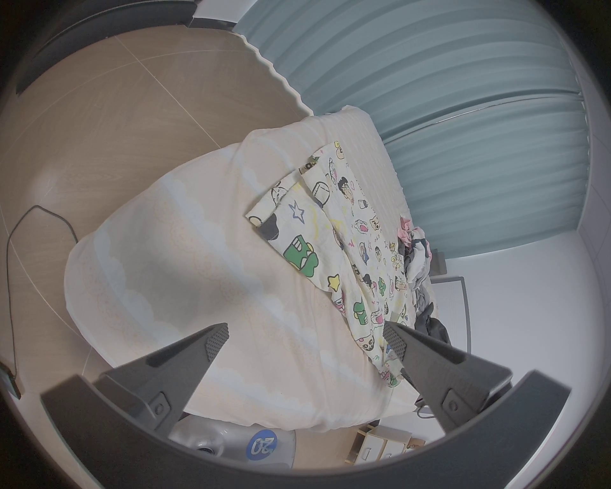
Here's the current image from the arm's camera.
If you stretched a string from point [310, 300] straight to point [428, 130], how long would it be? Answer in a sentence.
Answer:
The estimated distance from point [428, 130] to point [310, 300] is 152.8 cm.
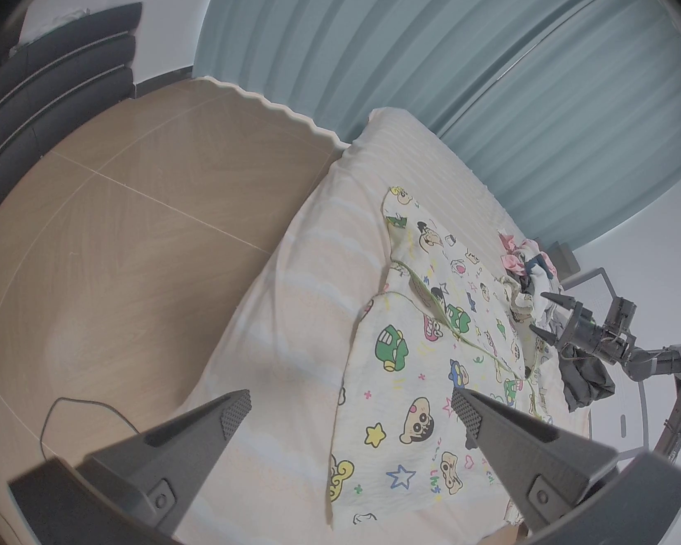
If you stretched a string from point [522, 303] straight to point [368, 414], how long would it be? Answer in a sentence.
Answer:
The estimated distance from point [368, 414] to point [522, 303] is 52.4 cm.
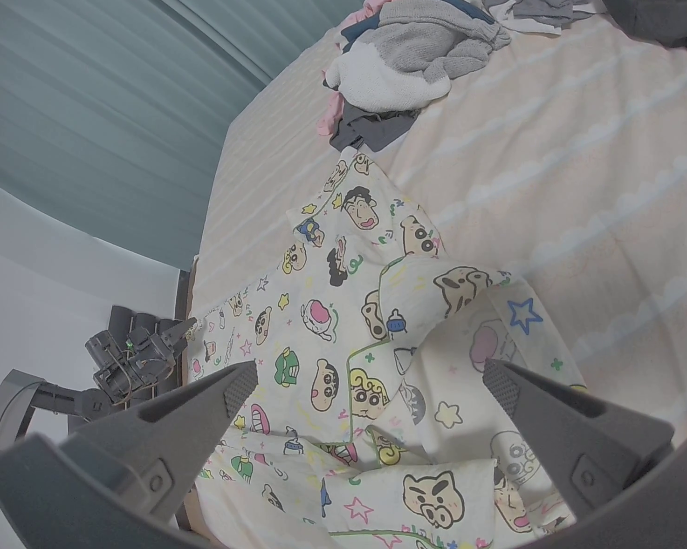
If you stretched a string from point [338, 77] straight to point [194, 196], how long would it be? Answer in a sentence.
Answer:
The estimated distance from point [194, 196] to point [338, 77] is 154.1 cm.
